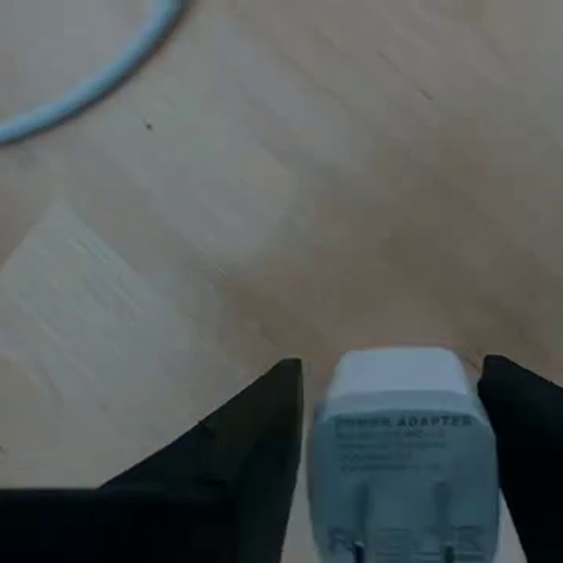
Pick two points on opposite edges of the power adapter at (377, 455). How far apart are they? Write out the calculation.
Actual size ≈ 3.0 cm
Edges: (308, 455), (496, 455)
Size in pixels = 496 - 308 = 188 px
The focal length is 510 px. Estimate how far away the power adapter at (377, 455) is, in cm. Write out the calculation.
Depth = focal length · actual size / size in pixels = 510 · 3.0 / 188 = 8.1 cm
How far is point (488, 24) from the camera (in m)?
0.10
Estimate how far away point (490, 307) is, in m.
0.11
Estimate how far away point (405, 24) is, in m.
0.11
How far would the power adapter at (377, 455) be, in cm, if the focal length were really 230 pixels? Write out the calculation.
Depth = focal length · actual size / size in pixels = 230 · 3.0 / 188 = 3.7 cm
